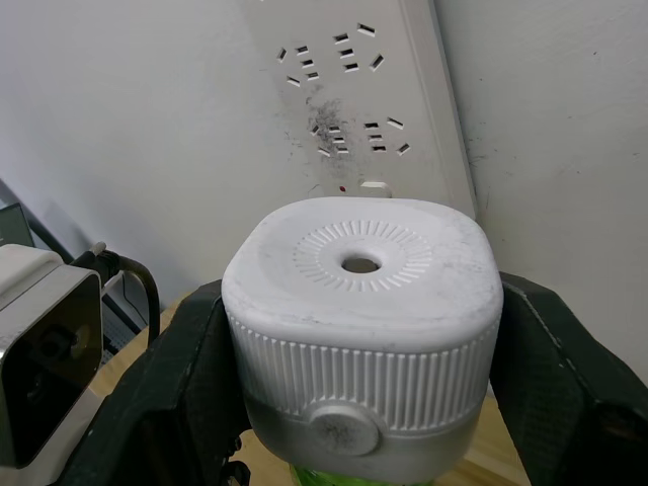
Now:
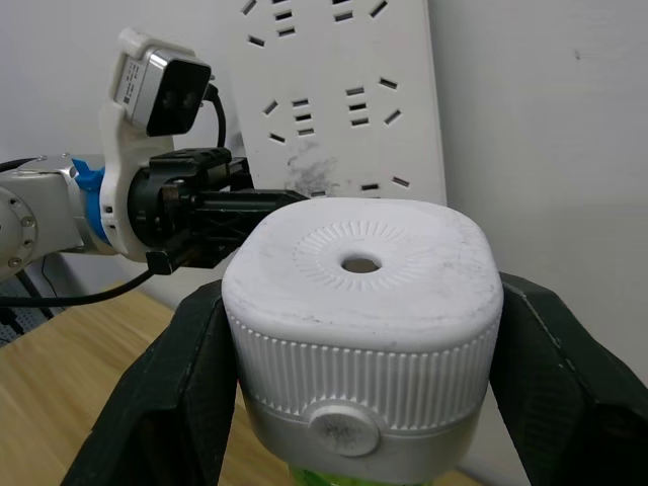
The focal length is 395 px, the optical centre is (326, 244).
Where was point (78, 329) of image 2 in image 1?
hidden
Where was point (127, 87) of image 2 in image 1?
moved
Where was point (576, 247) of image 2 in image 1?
out of view
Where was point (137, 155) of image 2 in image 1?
moved
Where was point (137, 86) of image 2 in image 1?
moved
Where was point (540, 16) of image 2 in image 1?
out of view
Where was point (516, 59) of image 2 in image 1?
out of view
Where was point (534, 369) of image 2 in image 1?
on the gripper
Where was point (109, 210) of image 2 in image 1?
moved
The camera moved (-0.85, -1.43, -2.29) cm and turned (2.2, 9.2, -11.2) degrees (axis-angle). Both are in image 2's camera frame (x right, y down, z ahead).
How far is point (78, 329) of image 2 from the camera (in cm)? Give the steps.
Same point in image 1: hidden, so can't triangulate
Depth by eye ≈ 52.6 cm
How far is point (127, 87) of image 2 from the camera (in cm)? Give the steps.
Same point in image 1: it moved, so can't triangulate
Depth by eye ≈ 17.5 cm
